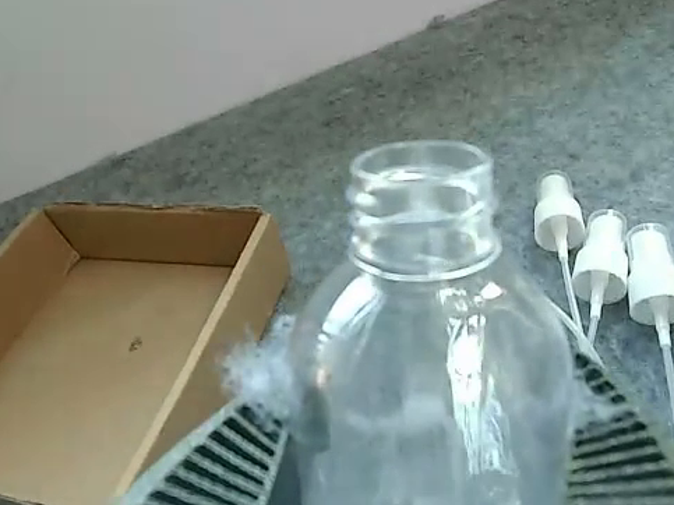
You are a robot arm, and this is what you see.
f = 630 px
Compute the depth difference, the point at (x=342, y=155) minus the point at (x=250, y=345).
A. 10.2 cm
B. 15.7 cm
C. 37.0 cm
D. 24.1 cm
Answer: A.
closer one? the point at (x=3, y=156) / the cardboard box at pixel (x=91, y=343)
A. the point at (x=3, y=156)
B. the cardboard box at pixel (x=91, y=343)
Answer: B.
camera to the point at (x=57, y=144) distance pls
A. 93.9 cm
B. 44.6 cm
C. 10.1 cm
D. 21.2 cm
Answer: B.
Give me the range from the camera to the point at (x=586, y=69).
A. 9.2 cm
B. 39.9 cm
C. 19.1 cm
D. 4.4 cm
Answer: B.
